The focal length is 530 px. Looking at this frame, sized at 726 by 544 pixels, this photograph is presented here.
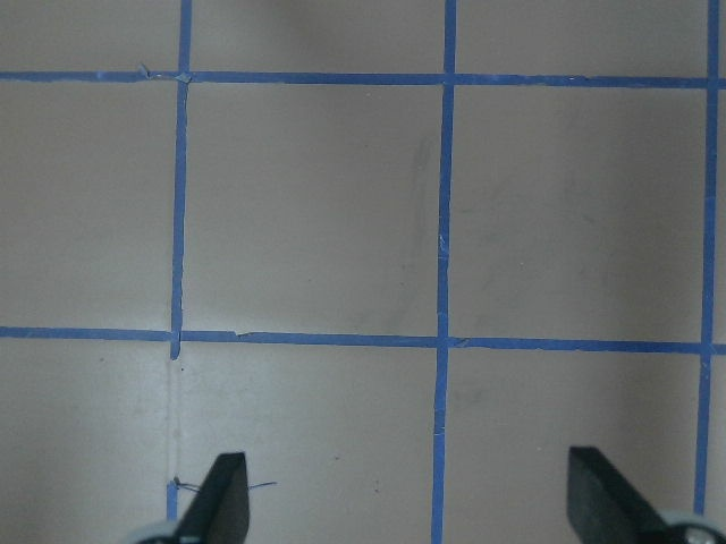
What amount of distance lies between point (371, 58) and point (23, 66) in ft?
1.057

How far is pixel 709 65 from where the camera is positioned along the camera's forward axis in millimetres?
467

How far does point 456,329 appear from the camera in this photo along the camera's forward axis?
48.0 centimetres

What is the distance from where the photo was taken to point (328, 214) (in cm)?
48.0

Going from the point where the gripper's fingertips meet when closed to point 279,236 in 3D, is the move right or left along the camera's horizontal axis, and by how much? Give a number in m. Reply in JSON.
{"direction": "left", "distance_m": 0.090}

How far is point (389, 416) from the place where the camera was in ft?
1.587

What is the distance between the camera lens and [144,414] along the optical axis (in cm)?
48.9

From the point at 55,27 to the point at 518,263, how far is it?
1.567ft

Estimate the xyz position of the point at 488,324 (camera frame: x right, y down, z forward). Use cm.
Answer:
(11.3, 4.6, 47.9)

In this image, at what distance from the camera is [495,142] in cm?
47.5

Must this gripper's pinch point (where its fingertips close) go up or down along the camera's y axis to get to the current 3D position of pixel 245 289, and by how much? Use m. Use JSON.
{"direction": "up", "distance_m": 0.043}

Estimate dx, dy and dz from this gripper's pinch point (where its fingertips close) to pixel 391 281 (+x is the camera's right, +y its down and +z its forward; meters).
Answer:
(0.013, -0.051, 0.320)

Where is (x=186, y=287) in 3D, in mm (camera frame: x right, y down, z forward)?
(-164, 13, 486)

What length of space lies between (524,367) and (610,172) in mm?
192

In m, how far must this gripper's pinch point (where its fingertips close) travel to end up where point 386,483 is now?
0.352

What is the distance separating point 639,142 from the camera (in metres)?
0.471

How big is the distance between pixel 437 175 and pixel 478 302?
4.77 inches

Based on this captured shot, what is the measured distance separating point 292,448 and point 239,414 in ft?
0.189

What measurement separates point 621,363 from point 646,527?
40.8 cm

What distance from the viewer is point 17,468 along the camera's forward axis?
49.3 centimetres

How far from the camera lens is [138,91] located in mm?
483

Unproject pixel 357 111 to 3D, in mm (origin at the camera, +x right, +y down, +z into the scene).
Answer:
(-6, -147, 477)
